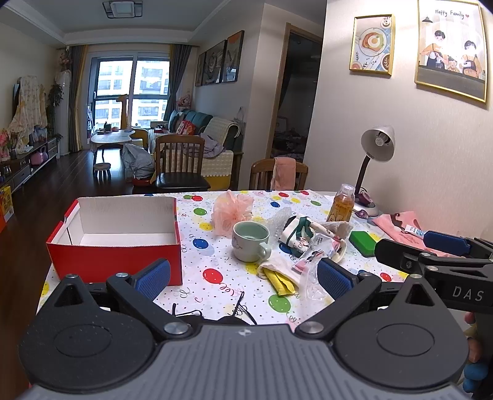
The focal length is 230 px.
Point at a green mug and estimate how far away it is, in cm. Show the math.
Pixel: (257, 232)
Opposite edges: (248, 221), (253, 262)
Size in the image = √((253 − 248)² + (262 − 221)²) = 41 px
Actual size ≈ 10.4 cm
Distance = focal length × actual size ÷ size in the image = 230 × 10.4 ÷ 41 = 58.3 cm
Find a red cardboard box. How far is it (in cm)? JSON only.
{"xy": [105, 236], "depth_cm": 54.1}
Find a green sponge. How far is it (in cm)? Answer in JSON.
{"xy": [362, 241], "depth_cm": 65.1}
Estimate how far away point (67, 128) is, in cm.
340.9
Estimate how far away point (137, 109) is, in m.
4.396
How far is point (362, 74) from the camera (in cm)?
102.3
